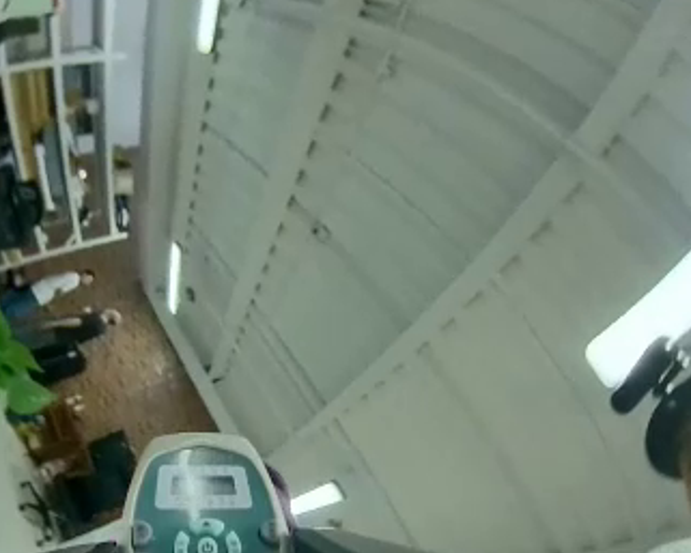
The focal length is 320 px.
Looking at pixel (334, 274) and pixel (171, 205), the one further back is pixel (171, 205).
Measured in 3D, the distance from pixel (54, 149) to pixel (171, 205) is 6.2 ft.
From the viewpoint of this photo, pixel (54, 149) is 7.6 ft away.
Pixel (414, 476) lies at roughly 7.8 ft from the camera.
Of pixel (478, 168) and pixel (201, 108), nearest the camera position is pixel (478, 168).
